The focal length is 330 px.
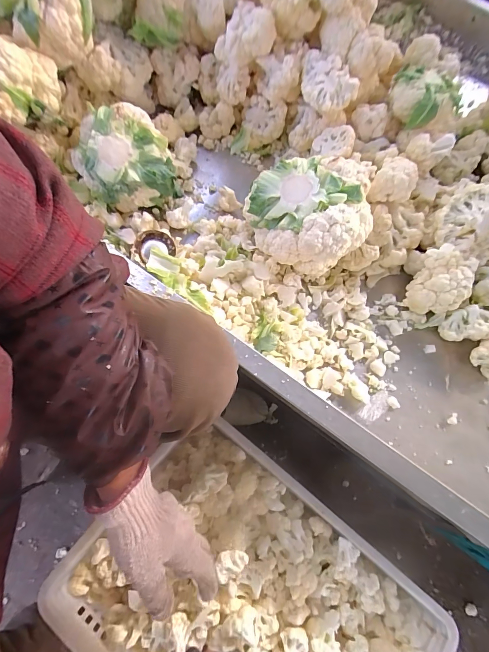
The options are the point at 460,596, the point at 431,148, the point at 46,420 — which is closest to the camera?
the point at 46,420

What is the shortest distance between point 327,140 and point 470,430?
1.802 ft

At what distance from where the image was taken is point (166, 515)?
0.32 meters

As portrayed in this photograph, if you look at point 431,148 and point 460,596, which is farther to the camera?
point 460,596

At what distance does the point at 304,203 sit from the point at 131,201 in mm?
284

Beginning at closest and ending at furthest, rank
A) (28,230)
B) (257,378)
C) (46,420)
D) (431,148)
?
(28,230), (46,420), (257,378), (431,148)

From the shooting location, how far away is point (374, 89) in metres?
0.64

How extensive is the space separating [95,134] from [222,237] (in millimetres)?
244

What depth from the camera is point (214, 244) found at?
555 mm

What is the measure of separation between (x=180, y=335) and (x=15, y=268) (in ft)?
0.52

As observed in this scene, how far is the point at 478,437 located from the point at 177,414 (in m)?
0.48

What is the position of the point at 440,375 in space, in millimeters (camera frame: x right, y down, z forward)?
(329, 84, 548)

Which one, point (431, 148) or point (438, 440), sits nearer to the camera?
point (438, 440)

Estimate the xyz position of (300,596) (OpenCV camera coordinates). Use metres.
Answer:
(0.080, 0.392, 0.464)

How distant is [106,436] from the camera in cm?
27.5

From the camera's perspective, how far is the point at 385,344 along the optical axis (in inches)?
21.58

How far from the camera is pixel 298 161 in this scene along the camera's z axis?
501 millimetres

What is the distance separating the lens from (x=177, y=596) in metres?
0.47

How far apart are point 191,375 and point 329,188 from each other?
34.1 centimetres

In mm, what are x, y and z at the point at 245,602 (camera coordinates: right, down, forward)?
(2, 406, 469)

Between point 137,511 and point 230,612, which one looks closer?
point 137,511

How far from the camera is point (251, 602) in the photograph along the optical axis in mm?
471

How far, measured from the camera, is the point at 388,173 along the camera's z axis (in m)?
0.53
